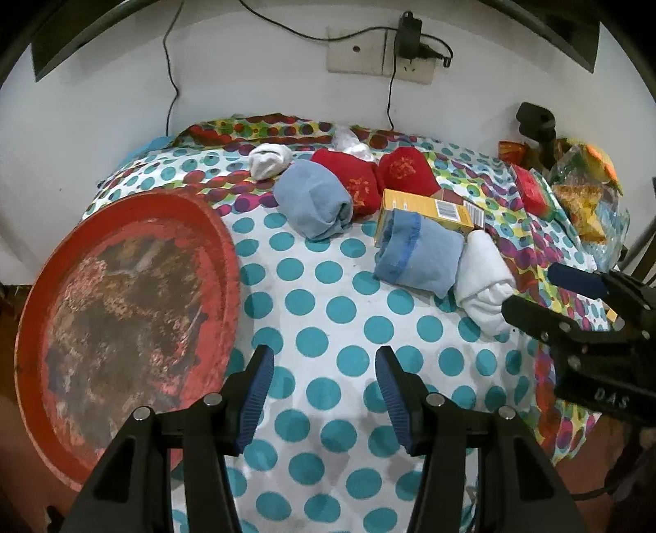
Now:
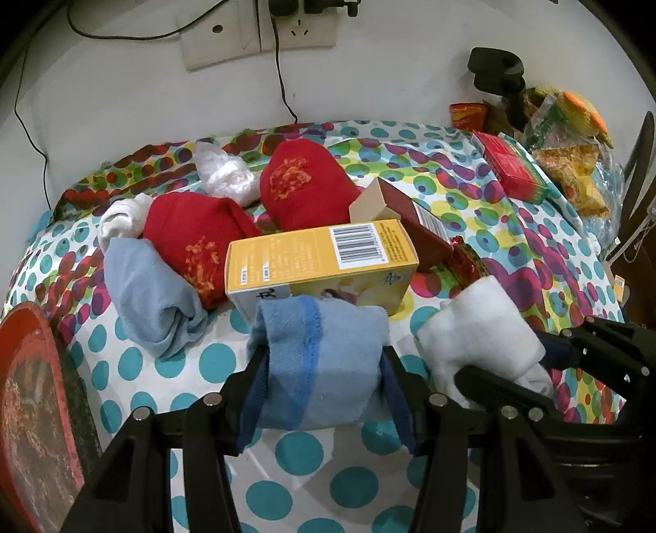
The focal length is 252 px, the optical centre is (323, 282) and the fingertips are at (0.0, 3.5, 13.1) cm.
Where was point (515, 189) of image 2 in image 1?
[532, 207]
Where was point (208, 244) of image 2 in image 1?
[364, 181]
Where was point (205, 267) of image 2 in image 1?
[360, 193]
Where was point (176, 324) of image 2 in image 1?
[336, 218]
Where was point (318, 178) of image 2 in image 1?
[419, 173]
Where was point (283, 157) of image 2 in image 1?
[401, 155]
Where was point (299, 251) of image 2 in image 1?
[420, 203]
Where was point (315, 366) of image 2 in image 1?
[412, 251]
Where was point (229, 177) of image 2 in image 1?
[360, 153]
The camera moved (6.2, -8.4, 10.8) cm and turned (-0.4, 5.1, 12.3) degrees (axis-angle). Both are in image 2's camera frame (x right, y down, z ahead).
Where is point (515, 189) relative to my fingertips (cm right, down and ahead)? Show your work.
Same point in image 1: (532, 207)
Lens distortion: too large to triangulate
Depth ≈ 20.4 cm
Right of the camera ≈ 21.2 cm
Down from the camera ≈ -10.3 cm
Offset = (right, down, depth) - fingertips = (21.2, -10.3, 20.4) - (0.0, 3.5, 13.1) = (21.2, -13.8, 7.3) cm
Between the fingers? no
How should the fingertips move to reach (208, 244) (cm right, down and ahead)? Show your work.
Same point in image 1: (364, 181)
Lens distortion: too large to triangulate
Depth ≈ 12.8 cm
Right of the camera ≈ -6.4 cm
Down from the camera ≈ -2.1 cm
Offset = (right, down, depth) - fingertips = (-6.4, -2.1, 12.8) - (0.0, 3.5, 13.1) = (-6.4, -5.6, -0.3) cm
Between the fingers? no
